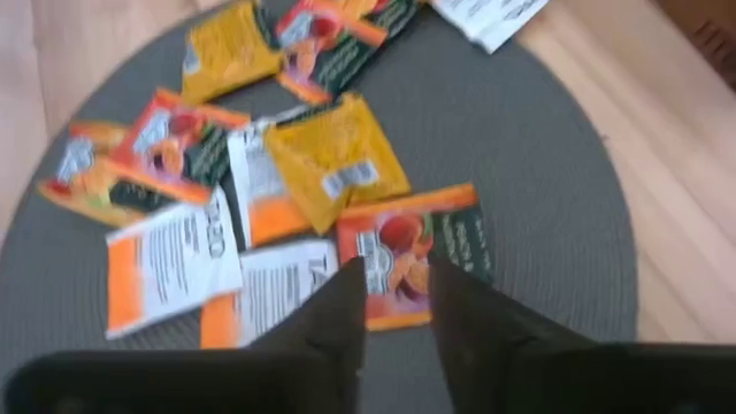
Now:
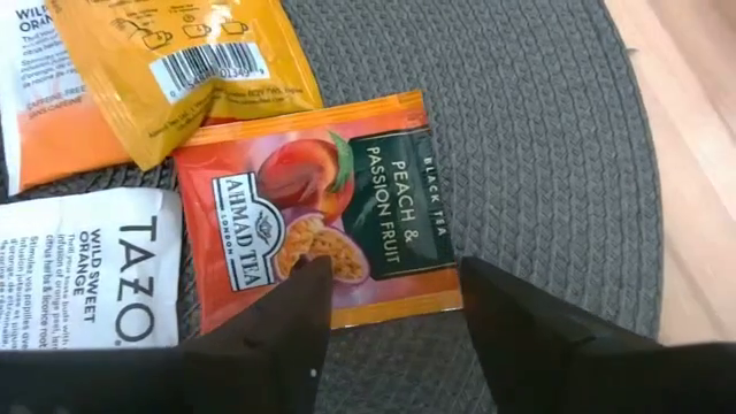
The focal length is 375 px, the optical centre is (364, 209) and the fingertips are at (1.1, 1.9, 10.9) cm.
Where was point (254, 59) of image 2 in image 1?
[371, 170]
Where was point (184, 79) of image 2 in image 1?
[337, 187]
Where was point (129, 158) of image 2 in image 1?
[311, 226]
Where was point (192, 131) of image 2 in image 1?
[343, 210]
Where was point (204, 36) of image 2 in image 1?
[345, 161]
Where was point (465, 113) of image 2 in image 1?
[499, 187]
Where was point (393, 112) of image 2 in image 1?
[455, 191]
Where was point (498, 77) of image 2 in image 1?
[518, 162]
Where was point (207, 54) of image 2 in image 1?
[347, 172]
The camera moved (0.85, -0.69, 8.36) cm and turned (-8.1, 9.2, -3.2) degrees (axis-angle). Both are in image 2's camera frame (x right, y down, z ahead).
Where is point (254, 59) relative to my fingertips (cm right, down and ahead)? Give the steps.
Match in image 1: (371, 170)
Lens distortion: small
Without the rotation = (371, 170) rotated by (8.1, -9.2, 3.2) degrees = (314, 113)
Disparity in x = 314 − 254 = 60 px
Pixels from centre = 314 − 364 = -50 px
Depth = (focal length × move right − pixels from centre × move ahead) / disparity = (375 × 0.85 − (-50) × 8.36) / 60 = (318.75 − (-418)) / 60 = 736.75 / 60 = 12.3 cm
Right of the camera = (x − centre x) × depth / focal length = (254 − 364) × 12.3 / 375 = -3.6 cm
Down from the camera = (y − centre y) × depth / focal length = (59 − 209) × 12.3 / 375 = -4.9 cm
Offset = (right, down, depth) − fingertips = (-3.6, -4.9, 12.3) − (1.1, 1.9, 10.9) = (-4.7, -6.8, 1.4) cm
Between the fingers? no
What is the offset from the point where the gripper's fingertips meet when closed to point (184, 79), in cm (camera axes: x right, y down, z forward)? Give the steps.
Match in image 1: (337, 187)
Lens distortion: small
Without the rotation = (337, 187) rotated by (8.1, -9.2, 3.2) degrees = (277, 128)
Disparity in x = 277 − 184 = 93 px
Pixels from centre = 277 − 364 = -87 px
Depth = (focal length × move right − pixels from centre × move ahead) / disparity = (375 × 0.85 − (-87) × 8.36) / 93 = (318.75 − (-727.32)) / 93 = 1046.07 / 93 = 11.2 cm
Right of the camera = (x − centre x) × depth / focal length = (184 − 364) × 11.2 / 375 = -5.4 cm
Down from the camera = (y − centre y) × depth / focal length = (79 − 209) × 11.2 / 375 = -3.9 cm
Offset = (right, down, depth) − fingertips = (-5.4, -3.9, 11.2) − (1.1, 1.9, 10.9) = (-6.5, -5.8, 0.3) cm
Between the fingers? no
